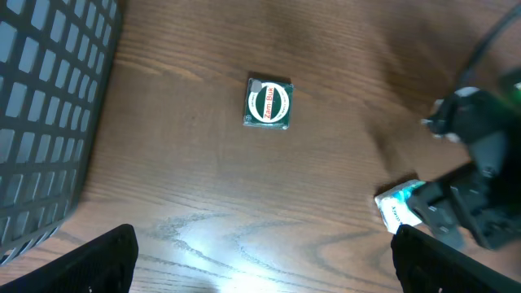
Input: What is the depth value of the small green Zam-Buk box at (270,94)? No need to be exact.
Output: Roughly 36 cm
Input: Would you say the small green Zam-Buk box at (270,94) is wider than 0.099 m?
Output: No
